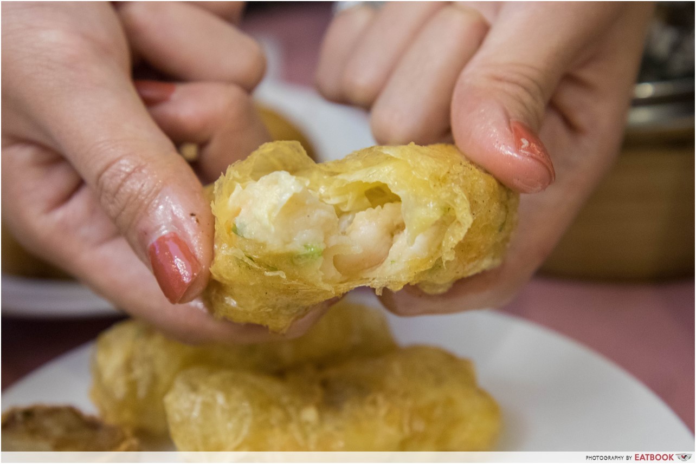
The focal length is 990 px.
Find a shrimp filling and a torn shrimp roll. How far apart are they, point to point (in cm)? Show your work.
Shrimp filling: at (326, 227), depth ≈ 19.6 cm
Torn shrimp roll: at (350, 228), depth ≈ 19.8 cm
Offset across the image ≈ 0.5 cm
Depth offset = 19.8 - 19.6 = 0.2 cm
Distance = sqrt(offset across the image^2 + depth offset^2) = sqrt(0.5^2 + 0.2^2) = 0.5 cm
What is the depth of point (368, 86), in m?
0.294
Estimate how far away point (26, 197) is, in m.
0.266
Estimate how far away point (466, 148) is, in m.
0.218
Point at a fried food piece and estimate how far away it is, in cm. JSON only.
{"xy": [337, 407], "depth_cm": 26.5}
